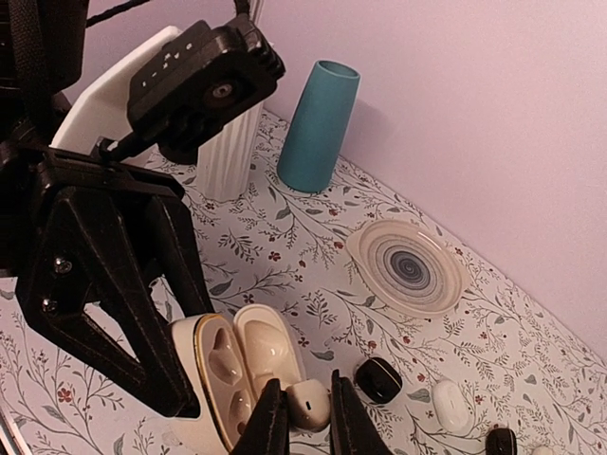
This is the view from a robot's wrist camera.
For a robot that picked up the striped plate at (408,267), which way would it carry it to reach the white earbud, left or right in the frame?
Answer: left
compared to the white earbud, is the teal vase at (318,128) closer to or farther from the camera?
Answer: farther
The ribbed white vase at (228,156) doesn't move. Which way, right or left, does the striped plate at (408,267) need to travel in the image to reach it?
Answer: left
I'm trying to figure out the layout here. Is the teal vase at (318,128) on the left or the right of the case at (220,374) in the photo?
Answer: right
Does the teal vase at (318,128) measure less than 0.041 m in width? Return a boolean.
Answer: false
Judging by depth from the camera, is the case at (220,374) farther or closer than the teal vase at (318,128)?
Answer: closer
